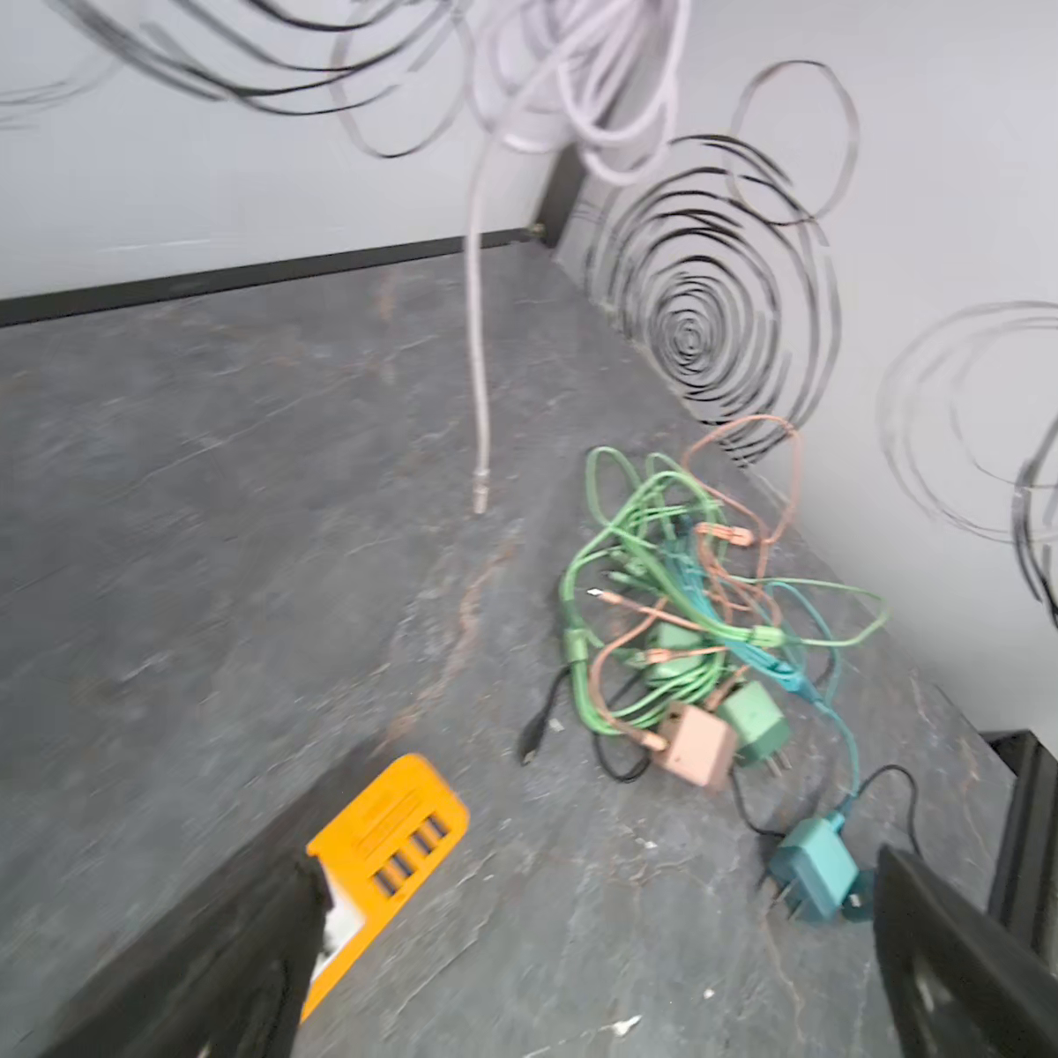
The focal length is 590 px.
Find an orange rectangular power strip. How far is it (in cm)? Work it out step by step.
Position in the image: (378, 850)
Endpoints: (310, 842), (394, 914)
Apparent size = sqrt((394 - 310)**2 + (914 - 842)**2) = 111 px
Real size ~ 4.9 cm
Depth = focal length * real size / apparent size = 590 * 4.9 / 111 = 26.0 cm
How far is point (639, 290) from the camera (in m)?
0.68
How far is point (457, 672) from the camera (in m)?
0.37
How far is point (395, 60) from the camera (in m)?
0.45
